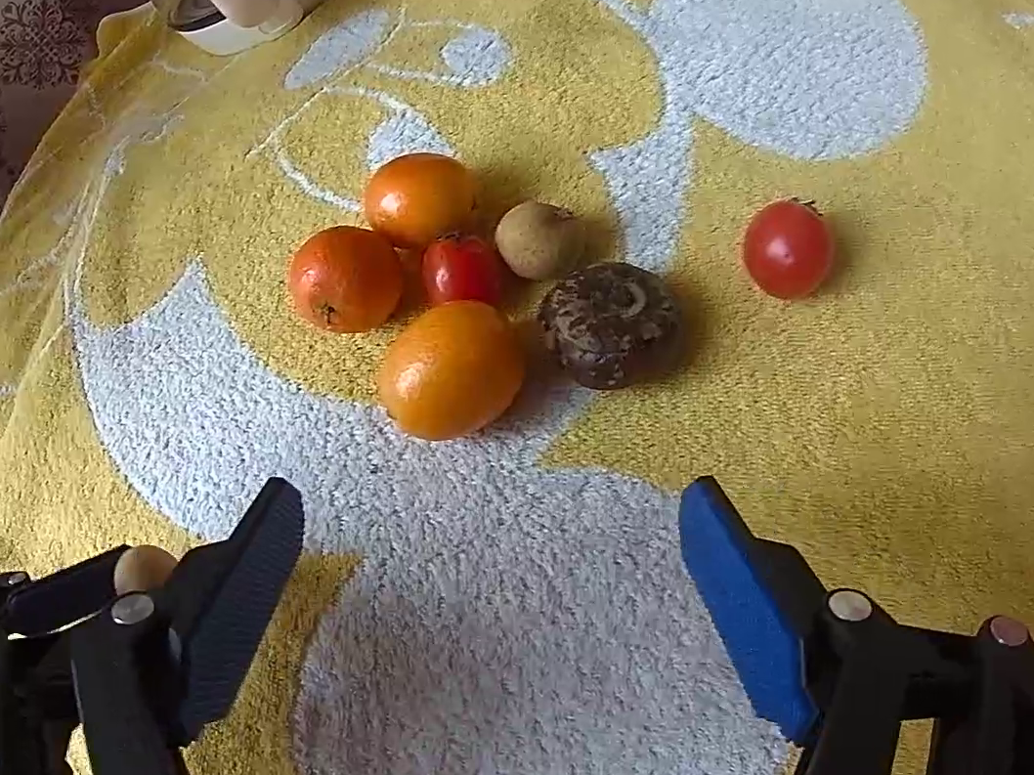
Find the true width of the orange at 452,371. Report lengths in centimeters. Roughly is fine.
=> 4 cm
